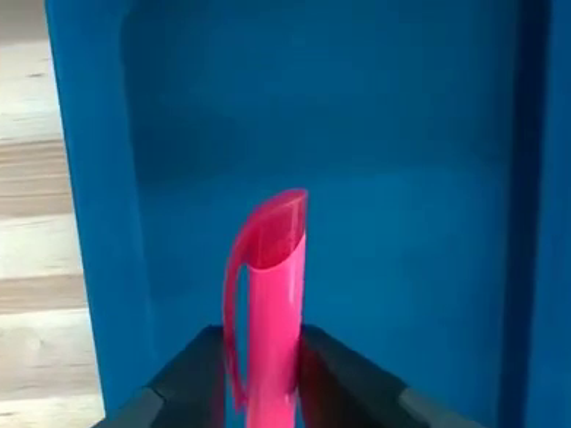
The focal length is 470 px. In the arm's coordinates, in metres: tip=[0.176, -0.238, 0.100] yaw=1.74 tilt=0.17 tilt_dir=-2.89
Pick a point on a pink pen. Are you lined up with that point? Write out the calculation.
Pink pen: pixel (267, 329)
Spot straight below the gripper: (265, 344)
Error right in the image ≈ -0.001 m
Error up in the image ≈ 0.008 m
Image right, in the arm's axes = (cos(yaw), sin(yaw)) = (cos(1.74), sin(1.74)) = (-0.168, 0.986)
Image up, in the arm's axes = (-sin(yaw), cos(yaw)) = (-0.986, -0.168)
Move = error right × image right + error up × image up = -0.001 × (-0.168, 0.986) + 0.008 × (-0.986, -0.168) = (-0.008, -0.002) m
Target = tip + move = (0.176, -0.238) + (-0.008, -0.002) = (0.168, -0.240) m
Length of the move = √((-0.008)² + (-0.002)²) = 0.008 m
Lined up (within 0.02 m)? 0.008 < 0.02, so yes
